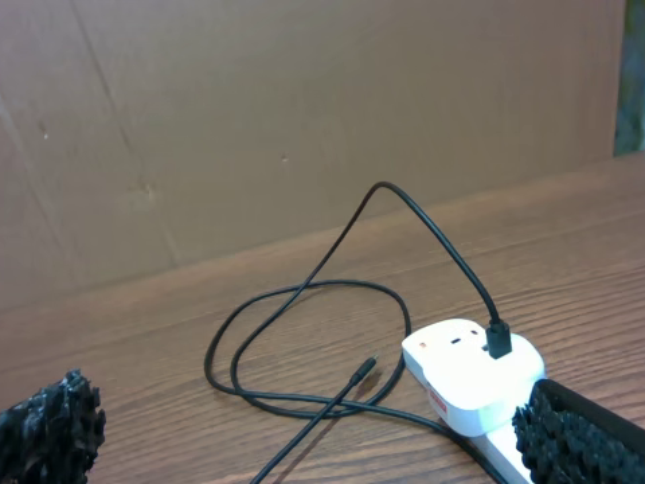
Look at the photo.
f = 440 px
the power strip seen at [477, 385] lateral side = right
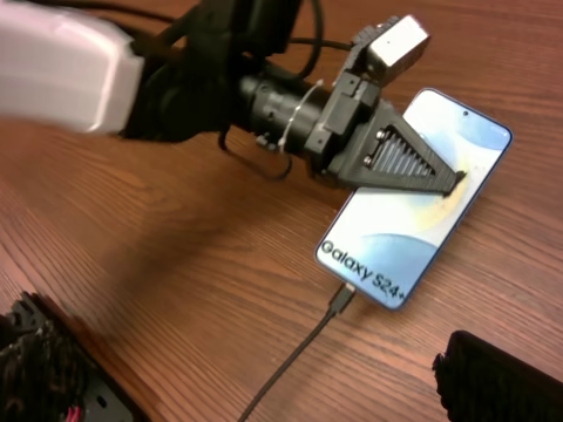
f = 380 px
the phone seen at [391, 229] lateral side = right
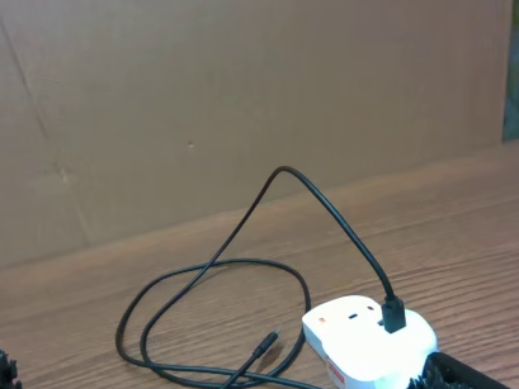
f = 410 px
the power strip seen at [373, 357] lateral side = right
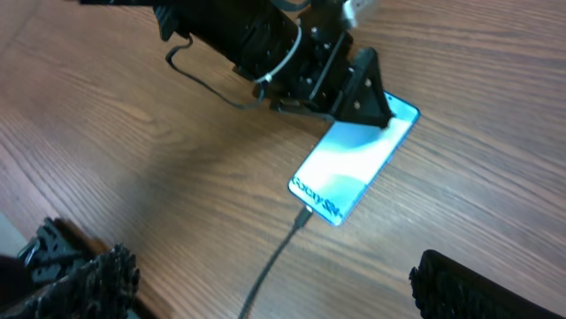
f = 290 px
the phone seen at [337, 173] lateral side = right
